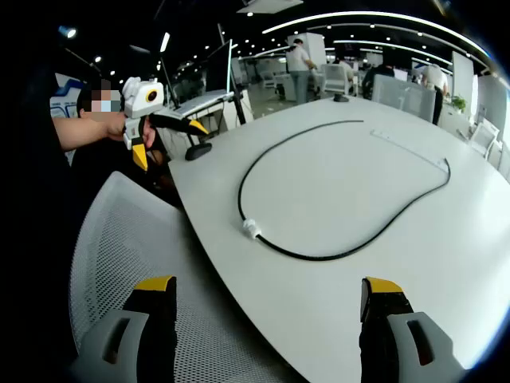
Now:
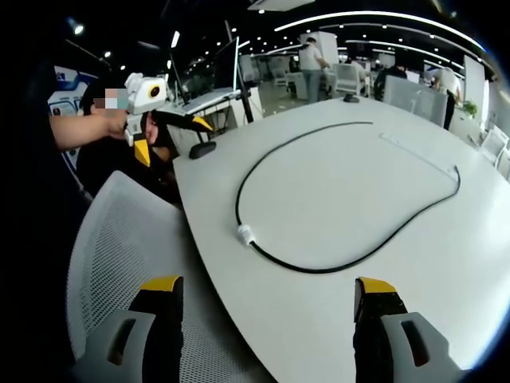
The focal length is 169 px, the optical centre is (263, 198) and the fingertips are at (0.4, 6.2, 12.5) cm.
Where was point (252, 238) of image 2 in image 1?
[258, 231]
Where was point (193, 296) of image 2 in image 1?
[200, 292]
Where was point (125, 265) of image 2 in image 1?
[130, 264]
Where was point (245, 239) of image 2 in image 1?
[251, 233]
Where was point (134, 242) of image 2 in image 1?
[137, 242]
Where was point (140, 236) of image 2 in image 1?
[142, 236]
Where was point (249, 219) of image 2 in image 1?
[253, 214]
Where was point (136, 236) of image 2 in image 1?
[139, 236]
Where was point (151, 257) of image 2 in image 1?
[155, 256]
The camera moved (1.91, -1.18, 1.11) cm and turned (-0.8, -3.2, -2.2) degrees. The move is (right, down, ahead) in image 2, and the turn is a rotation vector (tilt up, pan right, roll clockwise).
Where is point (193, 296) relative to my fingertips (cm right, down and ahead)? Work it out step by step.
Same point in image 1: (200, 292)
Lens distortion: too large to triangulate
Depth ≈ 20.5 cm
Right of the camera ≈ -10.4 cm
Down from the camera ≈ 14.5 cm
From the fingertips = (right, down, depth) - fingertips = (-10.4, 14.5, 20.5) - (0.4, 6.2, 12.5) = (-10.8, 8.3, 8.0) cm
Between the fingers? no
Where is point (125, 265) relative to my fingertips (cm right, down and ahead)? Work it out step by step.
Same point in image 1: (130, 264)
Lens distortion: too large to triangulate
Depth ≈ 16.4 cm
Right of the camera ≈ -19.4 cm
Down from the camera ≈ 9.4 cm
From the fingertips = (right, down, depth) - fingertips = (-19.4, 9.4, 16.4) - (0.4, 6.2, 12.5) = (-19.8, 3.2, 3.9) cm
Between the fingers? no
